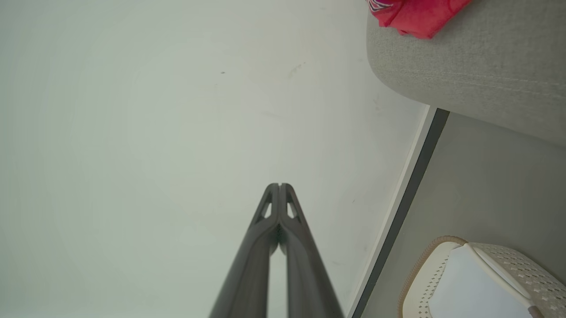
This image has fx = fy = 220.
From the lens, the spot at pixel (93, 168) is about 57.5 cm away.
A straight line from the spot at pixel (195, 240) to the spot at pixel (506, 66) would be 77.7 cm long.
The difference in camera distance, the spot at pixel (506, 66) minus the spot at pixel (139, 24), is -29.1 cm.
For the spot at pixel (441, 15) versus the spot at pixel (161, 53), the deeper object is the spot at pixel (161, 53).
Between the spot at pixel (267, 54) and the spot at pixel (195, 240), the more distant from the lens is the spot at pixel (195, 240).
